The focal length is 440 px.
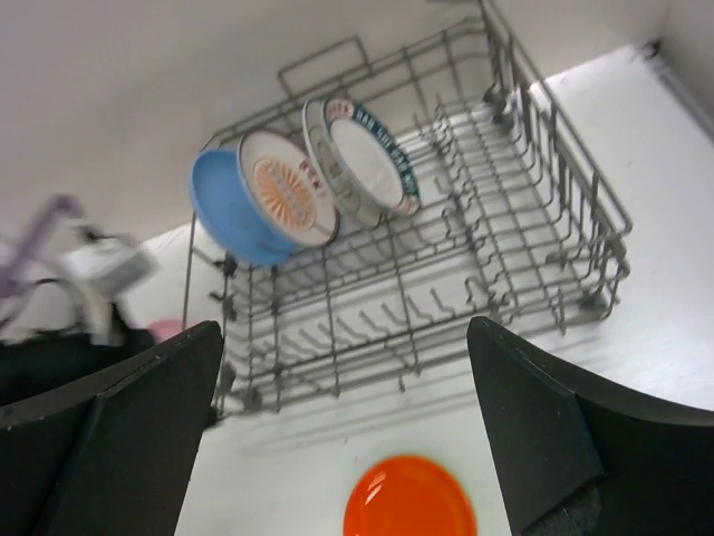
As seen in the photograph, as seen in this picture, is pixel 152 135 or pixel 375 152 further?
pixel 152 135

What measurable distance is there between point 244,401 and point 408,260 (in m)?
0.311

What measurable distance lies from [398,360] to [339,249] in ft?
0.684

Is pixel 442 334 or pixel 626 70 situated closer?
pixel 442 334

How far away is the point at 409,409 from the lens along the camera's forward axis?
0.554 metres

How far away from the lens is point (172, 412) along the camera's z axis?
0.110 metres

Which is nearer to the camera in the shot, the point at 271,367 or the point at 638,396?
the point at 638,396

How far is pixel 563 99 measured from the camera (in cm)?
69.0

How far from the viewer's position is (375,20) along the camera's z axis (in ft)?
2.003

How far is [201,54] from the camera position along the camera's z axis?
2.031ft

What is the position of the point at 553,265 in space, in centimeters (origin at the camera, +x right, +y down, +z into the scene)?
(25.4, -0.8, 57.3)

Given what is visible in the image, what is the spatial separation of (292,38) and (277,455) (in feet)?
1.886

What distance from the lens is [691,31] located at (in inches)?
24.70

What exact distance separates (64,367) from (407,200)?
470 millimetres

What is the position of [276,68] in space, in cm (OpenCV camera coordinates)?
(-12.3, -30.0, 65.0)

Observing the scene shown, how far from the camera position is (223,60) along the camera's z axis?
2.069ft

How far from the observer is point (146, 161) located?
2.499 feet
